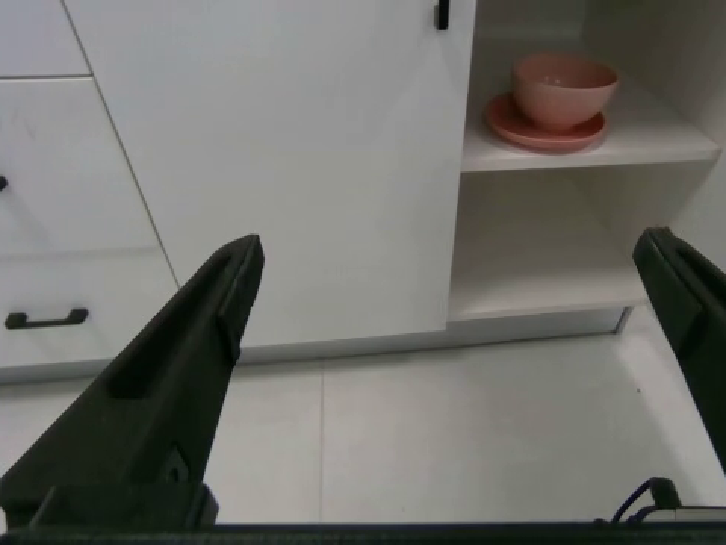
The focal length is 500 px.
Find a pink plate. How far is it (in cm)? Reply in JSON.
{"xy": [507, 121], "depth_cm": 69.6}
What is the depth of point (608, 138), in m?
0.70
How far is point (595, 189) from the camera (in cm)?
100.6
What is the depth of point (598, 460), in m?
0.77
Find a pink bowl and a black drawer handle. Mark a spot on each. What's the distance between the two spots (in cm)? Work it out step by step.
Pink bowl: at (548, 91), depth ≈ 64.7 cm
Black drawer handle: at (17, 320), depth ≈ 68.4 cm
Difference in the image plane ≈ 79.1 cm
Depth difference = 68.4 - 64.7 = 3.7 cm
Distance = √(difference in the image plane² + depth difference²) = √(79.1² + 3.7²) = 79.2 cm
